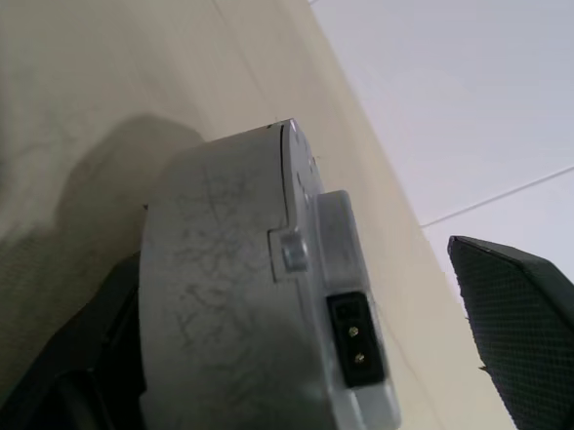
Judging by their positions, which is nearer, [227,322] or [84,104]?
[227,322]

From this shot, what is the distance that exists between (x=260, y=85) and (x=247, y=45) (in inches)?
1.24

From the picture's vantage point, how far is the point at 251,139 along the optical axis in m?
0.08

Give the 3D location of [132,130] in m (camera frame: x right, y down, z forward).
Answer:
(-0.047, -0.026, 0.116)

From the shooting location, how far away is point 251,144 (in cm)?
7.8

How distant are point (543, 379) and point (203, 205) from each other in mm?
68

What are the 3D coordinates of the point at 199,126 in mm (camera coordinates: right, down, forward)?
(-35, -35, 151)

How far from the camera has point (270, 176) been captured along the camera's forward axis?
2.80 inches

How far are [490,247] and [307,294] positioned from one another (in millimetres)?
52

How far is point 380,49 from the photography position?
1.694 ft

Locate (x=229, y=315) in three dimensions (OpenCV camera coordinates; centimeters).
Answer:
(-0.9, 1.6, 6.1)

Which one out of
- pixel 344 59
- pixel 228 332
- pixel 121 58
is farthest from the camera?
pixel 344 59

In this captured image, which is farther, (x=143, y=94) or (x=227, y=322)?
(x=143, y=94)

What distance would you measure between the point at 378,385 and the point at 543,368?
0.03 metres

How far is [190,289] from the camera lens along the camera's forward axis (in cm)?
6.3

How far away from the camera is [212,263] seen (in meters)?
0.06

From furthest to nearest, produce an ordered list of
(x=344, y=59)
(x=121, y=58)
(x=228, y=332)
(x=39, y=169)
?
(x=344, y=59) → (x=121, y=58) → (x=39, y=169) → (x=228, y=332)

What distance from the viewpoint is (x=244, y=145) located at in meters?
0.08

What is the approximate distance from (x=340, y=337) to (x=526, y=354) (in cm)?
3.6

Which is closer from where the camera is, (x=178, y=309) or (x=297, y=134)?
(x=178, y=309)

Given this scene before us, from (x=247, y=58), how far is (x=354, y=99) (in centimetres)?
33.0

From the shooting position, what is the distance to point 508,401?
0.260 feet

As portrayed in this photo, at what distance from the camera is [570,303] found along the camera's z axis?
64 millimetres
